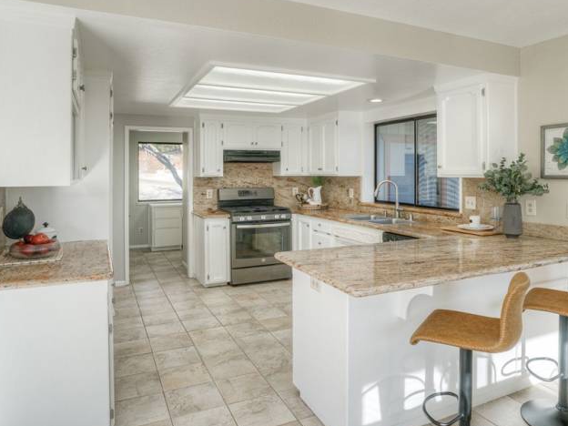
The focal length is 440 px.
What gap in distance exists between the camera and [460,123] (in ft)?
11.2

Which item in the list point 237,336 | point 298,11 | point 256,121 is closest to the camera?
point 298,11

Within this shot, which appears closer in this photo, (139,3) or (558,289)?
(139,3)

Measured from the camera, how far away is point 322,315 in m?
2.29

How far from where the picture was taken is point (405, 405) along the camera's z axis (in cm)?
224

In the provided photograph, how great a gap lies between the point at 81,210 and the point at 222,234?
7.26 ft

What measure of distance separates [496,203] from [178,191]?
623 cm

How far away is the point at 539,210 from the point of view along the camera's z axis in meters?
3.18

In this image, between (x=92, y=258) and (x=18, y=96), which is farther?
(x=92, y=258)

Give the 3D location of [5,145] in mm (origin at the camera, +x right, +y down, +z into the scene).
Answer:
(-1290, -315, 2113)

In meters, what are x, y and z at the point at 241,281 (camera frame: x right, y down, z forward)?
(-0.52, 0.86, 5.47)

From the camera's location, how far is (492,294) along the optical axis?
2.51 m

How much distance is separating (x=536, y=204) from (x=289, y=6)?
2.29 m

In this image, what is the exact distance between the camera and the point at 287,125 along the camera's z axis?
6.00m

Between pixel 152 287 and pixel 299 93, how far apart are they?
3.10 metres

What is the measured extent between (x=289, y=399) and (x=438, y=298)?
3.57 feet

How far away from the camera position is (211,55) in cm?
280

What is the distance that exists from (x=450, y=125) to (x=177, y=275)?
4213mm

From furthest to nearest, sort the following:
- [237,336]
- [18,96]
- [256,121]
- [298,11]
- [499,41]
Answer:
[256,121], [237,336], [499,41], [298,11], [18,96]

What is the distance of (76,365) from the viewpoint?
2118 millimetres

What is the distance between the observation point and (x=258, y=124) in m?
5.86

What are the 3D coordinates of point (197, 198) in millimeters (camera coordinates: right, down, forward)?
(-1155, -190, 5970)
